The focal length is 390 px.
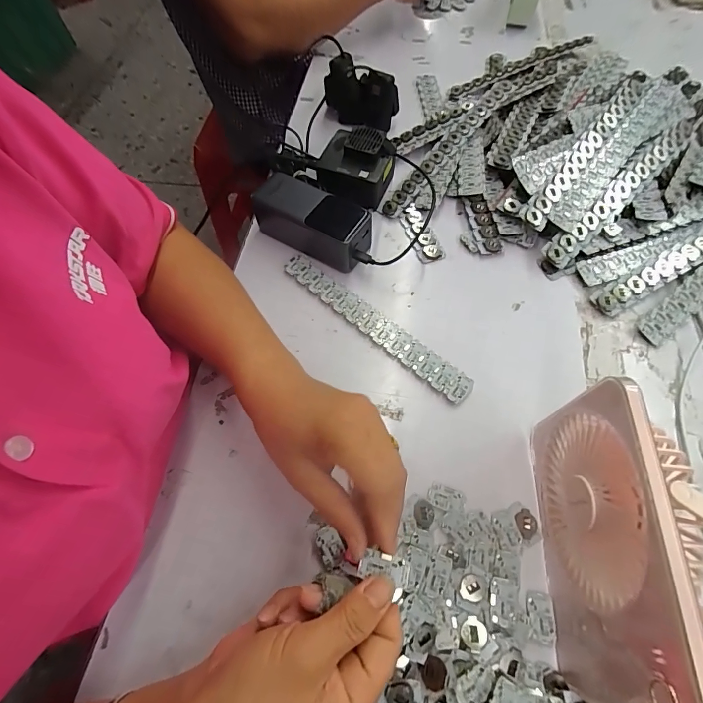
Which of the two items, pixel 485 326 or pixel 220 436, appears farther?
pixel 485 326

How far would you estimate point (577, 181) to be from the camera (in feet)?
1.384

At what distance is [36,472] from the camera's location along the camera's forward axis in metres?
0.180

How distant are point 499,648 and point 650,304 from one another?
342 mm

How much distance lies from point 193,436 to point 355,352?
170 mm

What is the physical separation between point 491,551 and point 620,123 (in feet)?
1.586

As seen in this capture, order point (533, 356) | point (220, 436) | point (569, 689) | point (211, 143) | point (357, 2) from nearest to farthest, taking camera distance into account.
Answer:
point (569, 689) < point (220, 436) < point (533, 356) < point (357, 2) < point (211, 143)

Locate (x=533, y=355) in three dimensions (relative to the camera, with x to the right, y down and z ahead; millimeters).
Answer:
(183, 4, 387)

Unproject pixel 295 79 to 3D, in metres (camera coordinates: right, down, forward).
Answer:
(-0.102, -0.499, 0.707)

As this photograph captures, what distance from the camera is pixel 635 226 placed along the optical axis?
1.373 feet

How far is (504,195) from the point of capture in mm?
440

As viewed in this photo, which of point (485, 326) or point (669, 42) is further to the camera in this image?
point (669, 42)

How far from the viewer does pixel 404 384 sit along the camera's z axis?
14.39 inches

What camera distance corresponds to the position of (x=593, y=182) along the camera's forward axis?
42.2 cm

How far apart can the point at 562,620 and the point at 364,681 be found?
161mm

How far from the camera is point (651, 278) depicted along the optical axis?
391mm

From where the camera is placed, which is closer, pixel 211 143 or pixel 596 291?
pixel 596 291

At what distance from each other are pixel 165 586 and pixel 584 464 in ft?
1.047

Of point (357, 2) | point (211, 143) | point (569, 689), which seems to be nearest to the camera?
point (569, 689)

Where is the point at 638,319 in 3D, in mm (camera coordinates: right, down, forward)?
(285, -32, 383)

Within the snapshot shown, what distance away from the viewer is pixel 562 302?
1.315 feet

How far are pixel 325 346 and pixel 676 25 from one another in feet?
2.640

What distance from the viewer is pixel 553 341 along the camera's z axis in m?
0.384
